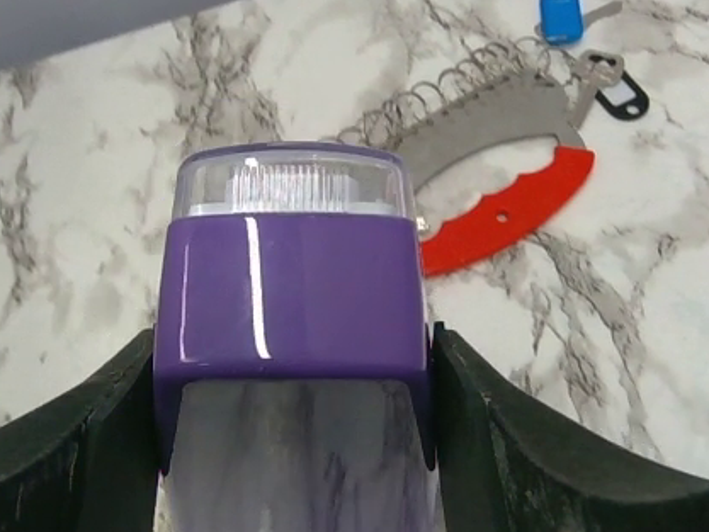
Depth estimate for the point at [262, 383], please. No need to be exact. 10 centimetres
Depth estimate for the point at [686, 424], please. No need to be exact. 28 centimetres
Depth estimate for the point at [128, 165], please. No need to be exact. 38 centimetres
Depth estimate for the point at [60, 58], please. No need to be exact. 44 centimetres
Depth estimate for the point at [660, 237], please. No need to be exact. 32 centimetres
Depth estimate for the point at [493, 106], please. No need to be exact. 36 centimetres
